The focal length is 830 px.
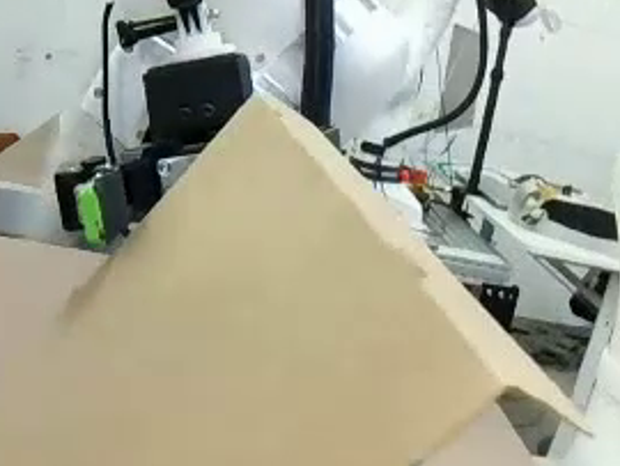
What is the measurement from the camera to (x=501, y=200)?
2.217m

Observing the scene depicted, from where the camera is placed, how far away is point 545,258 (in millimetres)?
1834

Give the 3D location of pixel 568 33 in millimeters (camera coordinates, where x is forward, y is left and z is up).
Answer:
(3281, -1083, 816)

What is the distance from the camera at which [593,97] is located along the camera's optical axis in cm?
337.6

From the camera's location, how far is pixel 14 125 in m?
3.101

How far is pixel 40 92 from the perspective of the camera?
10.114 feet

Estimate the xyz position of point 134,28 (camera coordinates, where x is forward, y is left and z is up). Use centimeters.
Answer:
(44.6, 9.5, 11.4)

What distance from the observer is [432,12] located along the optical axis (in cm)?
169.3

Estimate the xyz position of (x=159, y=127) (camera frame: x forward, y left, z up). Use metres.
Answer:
(0.417, 0.075, 0.054)

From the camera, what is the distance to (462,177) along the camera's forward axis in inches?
93.32

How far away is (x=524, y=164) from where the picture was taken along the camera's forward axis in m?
3.411

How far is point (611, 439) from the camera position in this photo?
0.718 m

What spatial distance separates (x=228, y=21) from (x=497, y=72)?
1.835 metres
